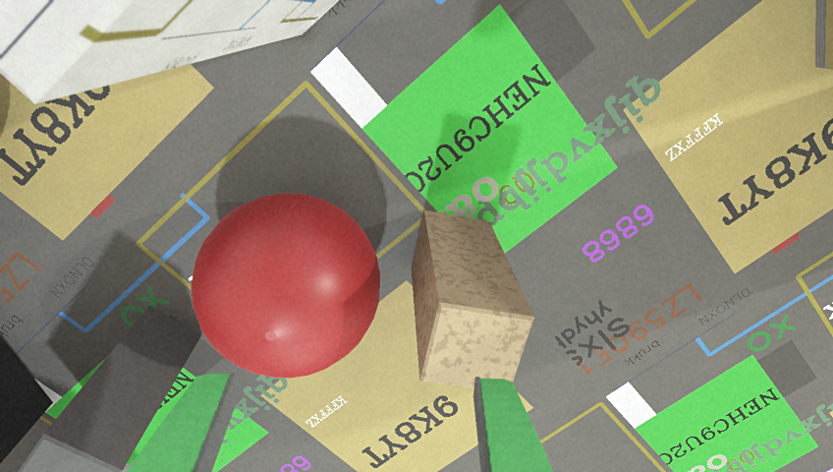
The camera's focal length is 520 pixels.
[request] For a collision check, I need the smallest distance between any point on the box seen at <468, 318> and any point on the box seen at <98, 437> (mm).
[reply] approx. 85 mm
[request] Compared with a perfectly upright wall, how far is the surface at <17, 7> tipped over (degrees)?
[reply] approx. 90 degrees
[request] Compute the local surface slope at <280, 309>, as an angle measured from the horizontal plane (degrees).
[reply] approx. 16 degrees
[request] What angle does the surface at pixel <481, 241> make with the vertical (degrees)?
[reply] approx. 0 degrees
